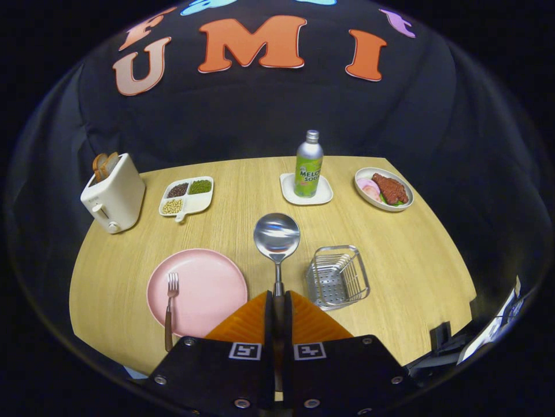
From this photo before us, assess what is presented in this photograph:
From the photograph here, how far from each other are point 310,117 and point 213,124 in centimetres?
34.6

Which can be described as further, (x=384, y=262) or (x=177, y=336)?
(x=384, y=262)

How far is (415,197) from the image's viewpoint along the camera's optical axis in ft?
1.604

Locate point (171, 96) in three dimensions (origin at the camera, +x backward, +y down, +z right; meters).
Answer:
(-0.475, -0.459, -0.372)

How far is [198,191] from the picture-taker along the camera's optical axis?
50.1 centimetres

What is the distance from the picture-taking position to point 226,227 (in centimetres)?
42.3

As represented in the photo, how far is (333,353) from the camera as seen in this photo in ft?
0.176

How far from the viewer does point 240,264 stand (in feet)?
1.153

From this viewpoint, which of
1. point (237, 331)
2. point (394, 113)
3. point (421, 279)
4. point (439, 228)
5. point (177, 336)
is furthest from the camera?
point (394, 113)

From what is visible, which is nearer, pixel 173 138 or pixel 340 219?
pixel 340 219

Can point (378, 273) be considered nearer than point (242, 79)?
Yes

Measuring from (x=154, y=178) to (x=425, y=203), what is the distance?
0.941 m

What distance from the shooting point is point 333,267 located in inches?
12.56

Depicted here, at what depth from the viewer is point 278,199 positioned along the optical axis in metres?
0.493

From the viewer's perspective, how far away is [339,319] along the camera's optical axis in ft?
0.845

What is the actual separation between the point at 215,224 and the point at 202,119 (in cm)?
45.2

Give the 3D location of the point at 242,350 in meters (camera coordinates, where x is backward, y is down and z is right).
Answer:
(-0.057, 0.069, -0.015)

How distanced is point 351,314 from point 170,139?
847 millimetres

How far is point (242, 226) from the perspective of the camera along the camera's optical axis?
1.397ft

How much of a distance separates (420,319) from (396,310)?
0.224ft

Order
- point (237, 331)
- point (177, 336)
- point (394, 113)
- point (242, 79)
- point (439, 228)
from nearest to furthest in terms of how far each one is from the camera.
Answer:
point (237, 331) → point (177, 336) → point (439, 228) → point (242, 79) → point (394, 113)

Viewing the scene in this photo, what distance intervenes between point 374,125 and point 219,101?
1.907 feet

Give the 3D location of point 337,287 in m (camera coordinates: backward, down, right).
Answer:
(-0.298, 0.160, 0.108)
